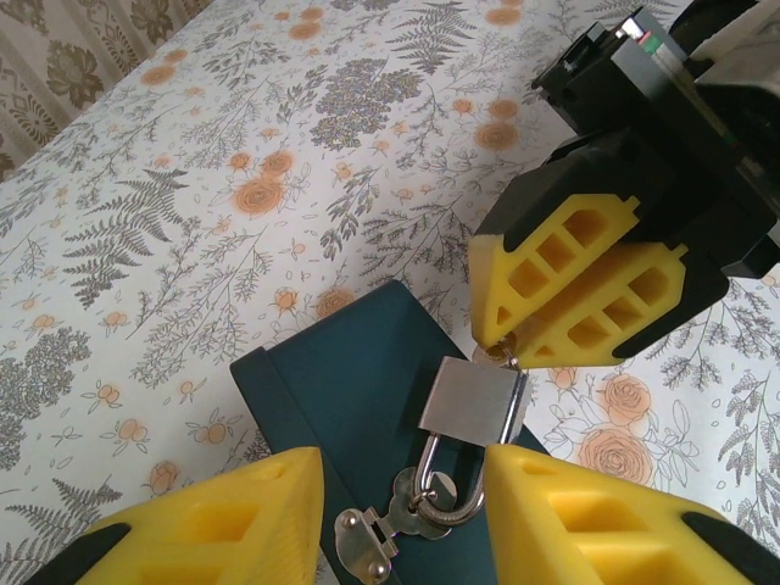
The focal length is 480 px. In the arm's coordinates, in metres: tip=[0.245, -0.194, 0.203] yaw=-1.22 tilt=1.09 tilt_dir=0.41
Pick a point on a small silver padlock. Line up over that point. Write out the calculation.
Small silver padlock: pixel (473, 402)
Spot straight below the gripper: (425, 522)
Error right in the image ≈ 0.017 m
Error up in the image ≈ 0.032 m
Image right, in the arm's axes = (cos(yaw), sin(yaw)) = (cos(-1.22), sin(-1.22)) = (0.344, -0.939)
Image up, in the arm's axes = (-sin(yaw), cos(yaw)) = (0.939, 0.344)
Move = error right · image right + error up · image up = 0.017 · (0.344, -0.939) + 0.032 · (0.939, 0.344) = (0.036, -0.005) m
New position = tip + move = (0.245, -0.194) + (0.036, -0.005) = (0.281, -0.199) m
Distance to move = √(0.036² + (-0.005)²) = 0.036 m
Lined up before the move (within 0.02 m)? 0.036 ≥ 0.02, so no
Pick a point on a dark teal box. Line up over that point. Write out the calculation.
Dark teal box: pixel (346, 378)
Spot straight below the gripper: (425, 522)
Error right in the image ≈ -0.028 m
Error up in the image ≈ 0.050 m
Image right, in the arm's axes = (cos(yaw), sin(yaw)) = (cos(-1.22), sin(-1.22)) = (0.344, -0.939)
Image up, in the arm's axes = (-sin(yaw), cos(yaw)) = (0.939, 0.344)
Move = error right · image right + error up · image up = -0.028 · (0.344, -0.939) + 0.050 · (0.939, 0.344) = (0.037, 0.043) m
New position = tip + move = (0.245, -0.194) + (0.037, 0.043) = (0.282, -0.151) m
Distance to move = √(0.037² + 0.043²) = 0.057 m
Lined up before the move (within 0.02 m)? 0.057 ≥ 0.02, so no
